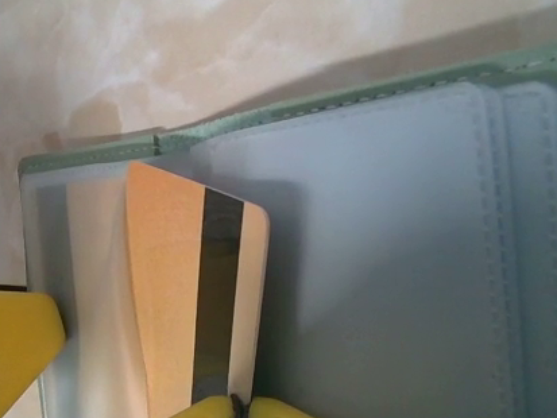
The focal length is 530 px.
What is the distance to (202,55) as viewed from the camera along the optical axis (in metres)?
0.12

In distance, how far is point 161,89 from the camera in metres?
0.13

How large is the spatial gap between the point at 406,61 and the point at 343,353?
0.05 metres

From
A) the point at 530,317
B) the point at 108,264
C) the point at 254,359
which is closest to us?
the point at 530,317

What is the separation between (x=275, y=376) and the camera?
0.328ft

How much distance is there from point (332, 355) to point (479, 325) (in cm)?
2.6

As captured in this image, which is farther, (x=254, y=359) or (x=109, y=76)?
(x=109, y=76)

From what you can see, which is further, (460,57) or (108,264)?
(108,264)

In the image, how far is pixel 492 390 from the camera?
2.95 inches

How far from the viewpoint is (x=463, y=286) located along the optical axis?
77mm

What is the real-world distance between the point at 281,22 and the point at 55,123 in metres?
0.09

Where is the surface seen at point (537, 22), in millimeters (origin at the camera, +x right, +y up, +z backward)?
(38, 27, -81)

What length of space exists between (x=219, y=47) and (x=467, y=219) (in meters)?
0.07

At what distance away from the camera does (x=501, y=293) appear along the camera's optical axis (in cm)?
7.4

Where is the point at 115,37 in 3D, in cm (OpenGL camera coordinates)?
(-4.4, 4.6, -14.0)

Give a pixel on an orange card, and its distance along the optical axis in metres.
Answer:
(171, 290), 0.108 metres

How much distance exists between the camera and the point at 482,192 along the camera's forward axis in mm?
77

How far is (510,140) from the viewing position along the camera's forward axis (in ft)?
0.25
